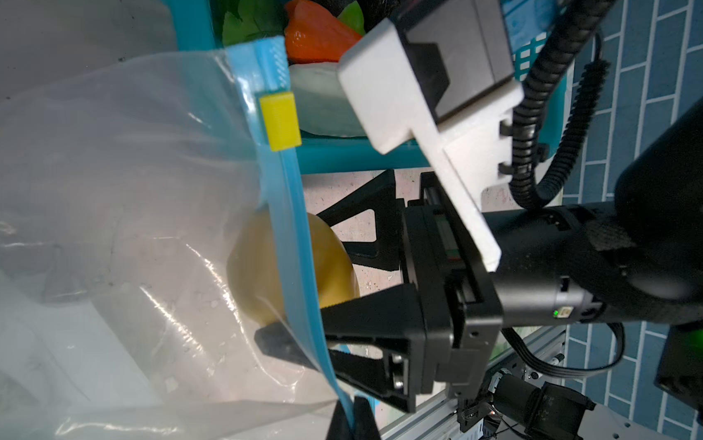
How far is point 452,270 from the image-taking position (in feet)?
0.355

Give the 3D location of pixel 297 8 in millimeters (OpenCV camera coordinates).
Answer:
(-32, -117, 180)

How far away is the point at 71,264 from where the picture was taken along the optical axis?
172 millimetres

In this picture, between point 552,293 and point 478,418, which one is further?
point 478,418

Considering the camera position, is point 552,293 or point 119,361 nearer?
point 552,293

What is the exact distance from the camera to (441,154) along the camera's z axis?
0.292ft

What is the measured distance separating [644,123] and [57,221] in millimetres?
833

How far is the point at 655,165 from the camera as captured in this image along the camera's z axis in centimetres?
8.6

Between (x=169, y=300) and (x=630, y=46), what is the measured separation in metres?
0.826

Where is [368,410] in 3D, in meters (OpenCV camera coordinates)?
(0.005, 0.055, 0.081)

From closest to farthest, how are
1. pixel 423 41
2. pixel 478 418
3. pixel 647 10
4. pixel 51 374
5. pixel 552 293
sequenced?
pixel 423 41 < pixel 552 293 < pixel 51 374 < pixel 478 418 < pixel 647 10

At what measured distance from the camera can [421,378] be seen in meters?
0.094

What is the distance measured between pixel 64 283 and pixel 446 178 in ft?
0.752

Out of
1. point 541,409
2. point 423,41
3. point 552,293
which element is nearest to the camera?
point 423,41

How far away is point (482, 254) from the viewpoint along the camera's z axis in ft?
0.351

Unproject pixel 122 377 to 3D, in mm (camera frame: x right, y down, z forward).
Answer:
(-160, 102, 183)

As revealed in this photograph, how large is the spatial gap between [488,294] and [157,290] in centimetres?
21.6

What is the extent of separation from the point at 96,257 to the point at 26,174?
5.4 centimetres

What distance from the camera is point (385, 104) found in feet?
0.280

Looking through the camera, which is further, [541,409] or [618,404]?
[618,404]

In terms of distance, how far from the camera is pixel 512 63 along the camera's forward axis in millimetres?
80

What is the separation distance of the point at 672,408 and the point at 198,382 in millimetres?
837

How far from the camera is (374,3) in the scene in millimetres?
209
